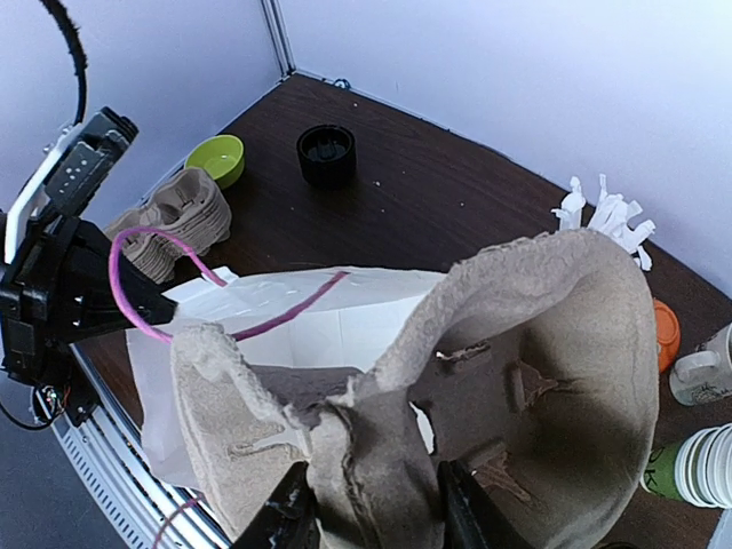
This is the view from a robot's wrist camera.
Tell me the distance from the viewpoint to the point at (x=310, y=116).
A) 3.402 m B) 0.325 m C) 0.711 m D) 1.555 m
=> C
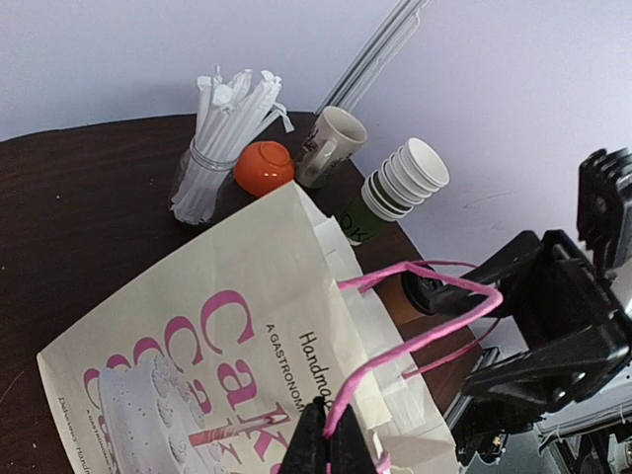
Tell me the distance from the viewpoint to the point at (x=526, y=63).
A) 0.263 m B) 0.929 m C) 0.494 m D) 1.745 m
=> C
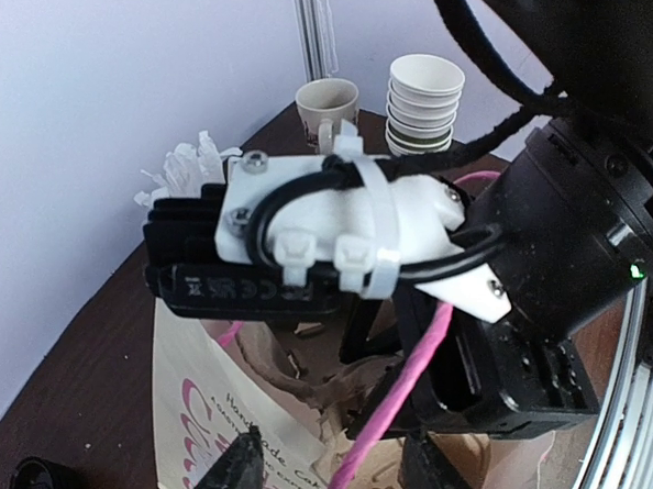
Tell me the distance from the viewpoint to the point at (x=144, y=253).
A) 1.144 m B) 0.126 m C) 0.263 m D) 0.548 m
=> D
